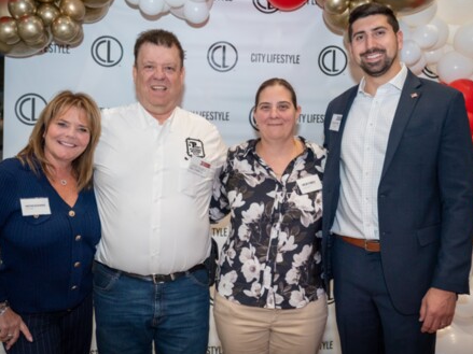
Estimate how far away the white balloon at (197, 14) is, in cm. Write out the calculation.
Endpoints: (183, 12), (209, 12)
Physical size ≈ 15.2 cm
Apparent size = 209 − 183 = 26 px
Focal length ≈ 470 px
Depth = focal length × physical size / apparent size = 470 × 15.2 / 26 = 274.8 cm
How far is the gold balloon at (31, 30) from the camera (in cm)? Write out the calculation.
Endpoints: (31, 15), (31, 45)
Physical size ≈ 15.7 cm
Apparent size = 45 − 15 = 30 px
Depth = focal length × physical size / apparent size = 470 × 15.7 / 30 = 246.0 cm
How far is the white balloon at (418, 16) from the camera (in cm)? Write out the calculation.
Endpoints: (399, 20), (437, 5)
Physical size ≈ 24.2 cm
Apparent size = √((437 − 399)² + (20 − 5)²) = 41 px
Depth = focal length × physical size / apparent size = 470 × 24.2 / 41 = 277.4 cm
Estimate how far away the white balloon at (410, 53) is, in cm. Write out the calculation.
Endpoints: (417, 43), (402, 61)
Physical size ≈ 13.7 cm
Apparent size = √((417 − 402)² + (61 − 43)²) = 23 px
Depth = focal length × physical size / apparent size = 470 × 13.7 / 23 = 280.0 cm
